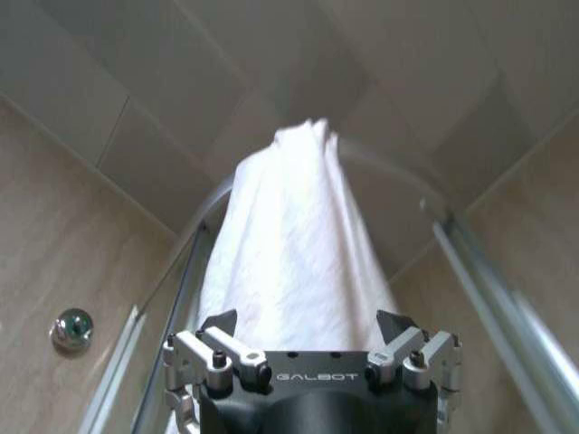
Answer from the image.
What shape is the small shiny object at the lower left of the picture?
Round, like a ball

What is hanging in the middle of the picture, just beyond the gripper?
It is a white towel.

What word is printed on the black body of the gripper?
The word printed on it is GALBOT.

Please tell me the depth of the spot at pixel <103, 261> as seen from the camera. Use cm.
96.8 centimeters

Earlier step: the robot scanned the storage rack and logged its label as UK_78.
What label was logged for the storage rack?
The storage rack's label was logged as UK_78.

